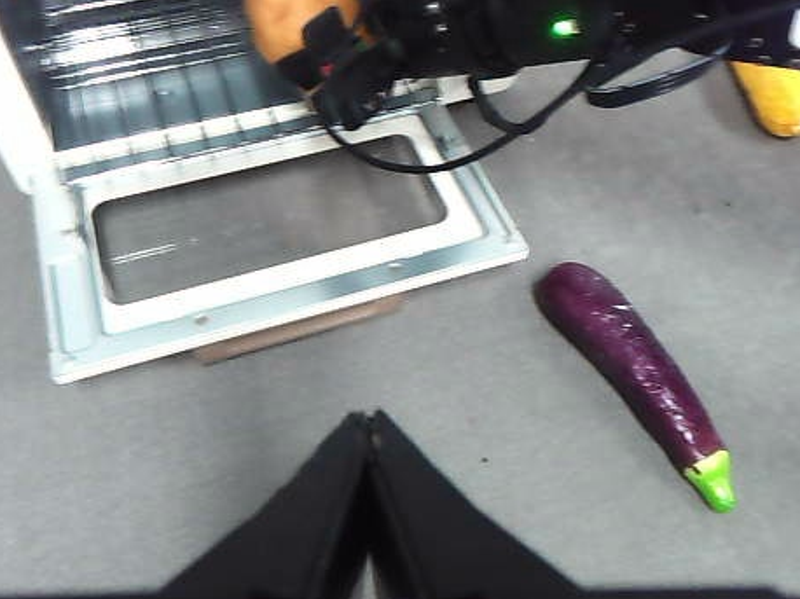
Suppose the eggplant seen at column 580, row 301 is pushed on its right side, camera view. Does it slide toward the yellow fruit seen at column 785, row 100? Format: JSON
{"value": "no"}
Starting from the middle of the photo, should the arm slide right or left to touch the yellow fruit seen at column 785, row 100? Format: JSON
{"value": "right"}
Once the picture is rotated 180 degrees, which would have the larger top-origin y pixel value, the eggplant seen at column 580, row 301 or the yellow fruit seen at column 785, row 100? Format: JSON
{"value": "the yellow fruit"}
